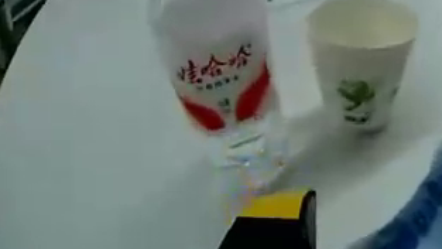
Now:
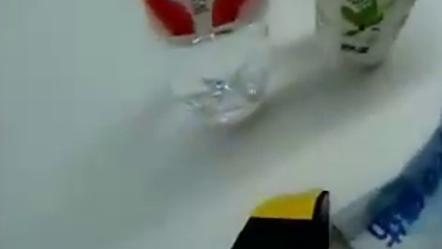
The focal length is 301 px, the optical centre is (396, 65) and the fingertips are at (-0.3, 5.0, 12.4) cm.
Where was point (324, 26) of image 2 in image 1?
[328, 102]
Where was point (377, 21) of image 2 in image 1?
[371, 97]
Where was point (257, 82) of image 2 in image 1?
[280, 149]
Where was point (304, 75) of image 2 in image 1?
[319, 140]
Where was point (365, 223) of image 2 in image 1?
out of view
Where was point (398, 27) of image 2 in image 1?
[392, 96]
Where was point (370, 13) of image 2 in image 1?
[363, 92]
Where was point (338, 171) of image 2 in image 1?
[347, 222]
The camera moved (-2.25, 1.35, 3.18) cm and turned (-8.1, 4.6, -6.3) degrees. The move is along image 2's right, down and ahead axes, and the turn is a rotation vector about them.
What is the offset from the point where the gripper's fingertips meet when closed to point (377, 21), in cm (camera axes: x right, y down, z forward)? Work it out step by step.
In image 1: (371, 97)
Lens distortion: small
Without the rotation = (371, 97) rotated by (8.1, -4.6, 6.3) degrees = (346, 50)
Disparity in x = 346 − 377 = -31 px
Pixels from centre = 346 − 396 = -50 px
Depth = (focal length × move right − pixels from centre × move ahead) / disparity = (301 × (-2.25) − (-50) × 3.18) / (-31) = (-677.25 − (-159)) / (-31) = -518.25 / (-31) = 16.7 cm
Right of the camera = (x − centre x) × depth / focal length = (377 − 396) × 16.7 / 301 = -1.1 cm
Down from the camera = (y − centre y) × depth / focal length = (21 − 65) × 16.7 / 301 = -2.4 cm
Offset = (right, down, depth) − fingertips = (-1.1, -2.4, 16.7) − (-0.3, 5.0, 12.4) = (-0.8, -7.4, 4.3) cm
If I closed now, would that point be between the fingertips? no
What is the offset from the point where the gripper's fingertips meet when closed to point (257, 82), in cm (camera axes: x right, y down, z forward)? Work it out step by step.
In image 1: (280, 149)
Lens distortion: too large to triangulate
Depth ≈ 13.4 cm
Right of the camera ≈ -6.7 cm
Down from the camera ≈ 0.8 cm
Offset = (right, down, depth) − fingertips = (-6.7, 0.8, 13.4) − (-0.3, 5.0, 12.4) = (-6.4, -4.2, 1.0) cm
If I closed now, would that point be between the fingertips? no
